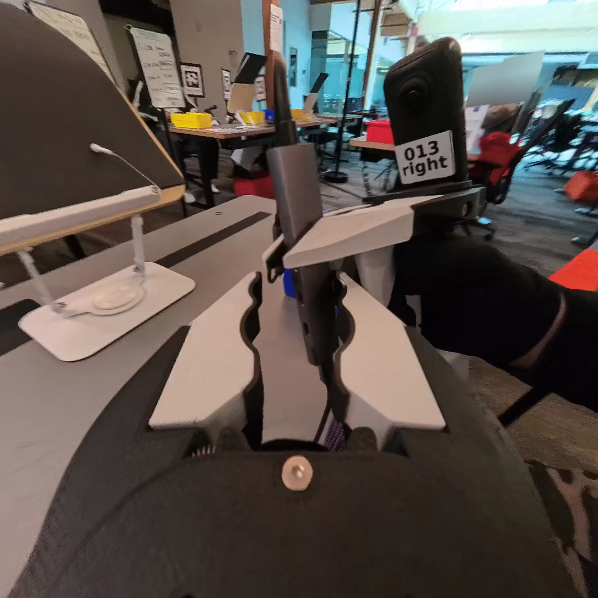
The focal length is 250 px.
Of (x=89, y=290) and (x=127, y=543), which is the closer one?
(x=127, y=543)

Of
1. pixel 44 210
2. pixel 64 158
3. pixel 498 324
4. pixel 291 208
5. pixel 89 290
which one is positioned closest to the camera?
pixel 291 208

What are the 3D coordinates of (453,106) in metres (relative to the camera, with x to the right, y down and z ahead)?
(0.098, -0.122, 0.159)

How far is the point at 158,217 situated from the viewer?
248.5cm

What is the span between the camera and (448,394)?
6.8 cm

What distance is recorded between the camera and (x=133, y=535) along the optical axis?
4.2 cm

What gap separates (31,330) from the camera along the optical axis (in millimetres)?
380

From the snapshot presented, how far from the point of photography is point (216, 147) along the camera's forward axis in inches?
103.64

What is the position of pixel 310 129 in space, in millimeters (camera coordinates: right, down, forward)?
(160, -2253, 3339)

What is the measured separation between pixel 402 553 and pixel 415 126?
22.1cm

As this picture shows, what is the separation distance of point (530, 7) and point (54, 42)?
7.30m

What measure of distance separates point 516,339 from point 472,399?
0.18 metres

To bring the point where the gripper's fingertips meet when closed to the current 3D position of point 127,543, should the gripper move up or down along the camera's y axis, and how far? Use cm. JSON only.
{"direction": "down", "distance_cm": 5.5}

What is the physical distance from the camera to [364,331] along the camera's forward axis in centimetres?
9.0

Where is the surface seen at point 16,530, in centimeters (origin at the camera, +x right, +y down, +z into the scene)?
(-24.0, 19.6, 21.3)

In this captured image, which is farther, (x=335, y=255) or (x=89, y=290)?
(x=89, y=290)

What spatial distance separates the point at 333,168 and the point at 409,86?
4662 millimetres

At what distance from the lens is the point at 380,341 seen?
0.09m

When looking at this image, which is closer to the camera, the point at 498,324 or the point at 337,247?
the point at 337,247

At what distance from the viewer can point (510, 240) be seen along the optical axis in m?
2.42

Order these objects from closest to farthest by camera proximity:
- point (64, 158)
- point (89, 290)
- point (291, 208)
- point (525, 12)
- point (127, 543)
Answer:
point (127, 543), point (291, 208), point (64, 158), point (89, 290), point (525, 12)

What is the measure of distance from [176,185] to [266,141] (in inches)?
103.35

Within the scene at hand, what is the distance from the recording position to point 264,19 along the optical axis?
3.48 m

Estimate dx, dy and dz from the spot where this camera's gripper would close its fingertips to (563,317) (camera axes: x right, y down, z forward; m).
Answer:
(0.203, 0.030, 0.041)

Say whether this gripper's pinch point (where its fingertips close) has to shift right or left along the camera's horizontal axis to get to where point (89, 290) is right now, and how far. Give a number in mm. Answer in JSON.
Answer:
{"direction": "left", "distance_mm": 383}

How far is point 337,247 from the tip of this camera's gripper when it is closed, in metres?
0.05

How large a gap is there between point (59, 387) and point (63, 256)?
2.17 m
